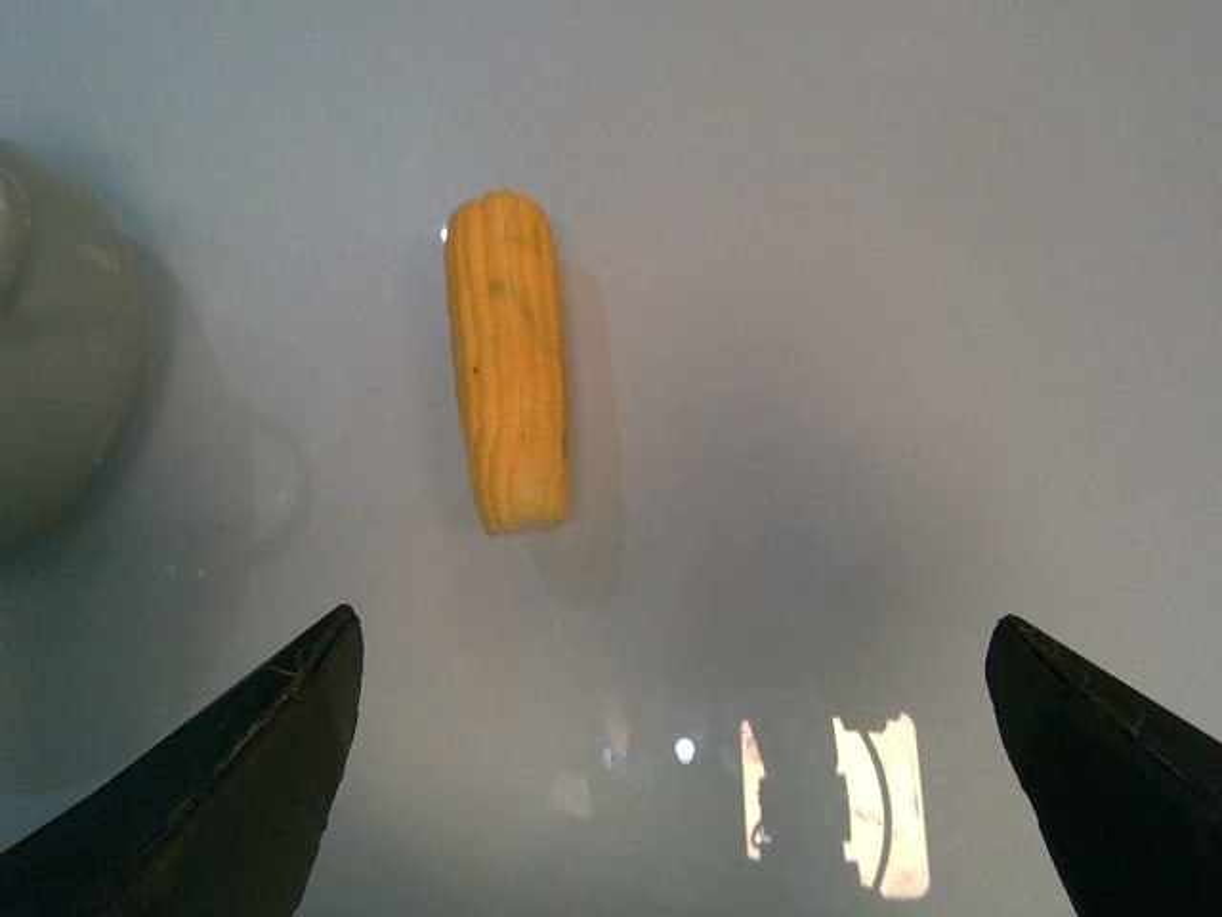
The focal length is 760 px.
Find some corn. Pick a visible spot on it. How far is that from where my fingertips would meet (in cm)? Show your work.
Where the fingertips would meet: at (671, 638), depth ≈ 10.0 cm
Corn: at (510, 365), depth ≈ 31.3 cm
Ahead = object depth − fingertip depth = 31.3 − 10.0 = 21.3 cm
Right of the fingertips ≈ -4.9 cm
Down from the fingertips ≈ -6.4 cm
Distance = √(ahead² + right² + down²) = √(21.3² + (-4.9)² + (-6.4)²) = 22.8 cm
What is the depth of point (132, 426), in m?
0.404
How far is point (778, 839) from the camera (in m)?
0.315
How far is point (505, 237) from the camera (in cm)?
32.8
